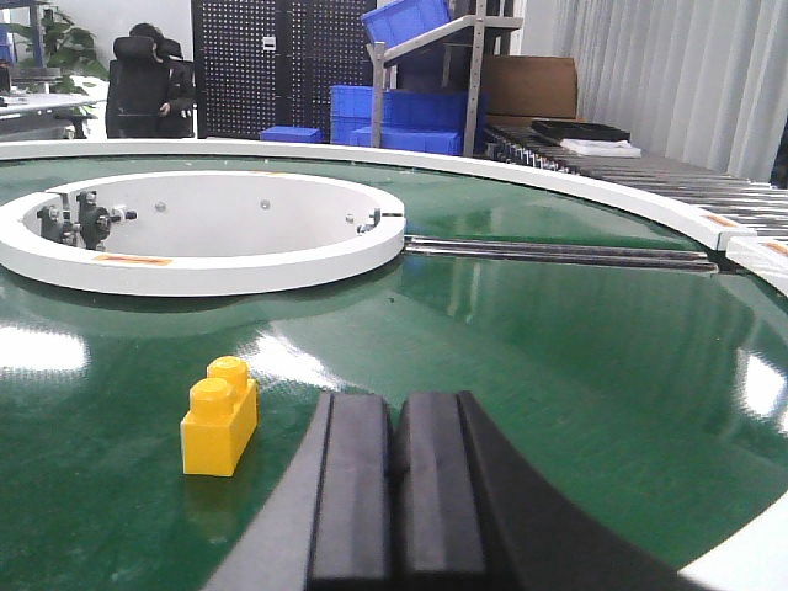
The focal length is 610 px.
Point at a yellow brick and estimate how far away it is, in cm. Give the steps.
Pixel: (219, 418)
Edges: (215, 476), (223, 357)
Size in the image = √((223 − 215)² + (476 − 357)²) = 119 px
True size ≈ 7.9 cm
Depth = focal length × true size / size in the image = 610 × 7.9 / 119 = 40.5 cm
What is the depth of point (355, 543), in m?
0.081
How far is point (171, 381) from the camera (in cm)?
49.4
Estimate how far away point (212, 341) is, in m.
0.569
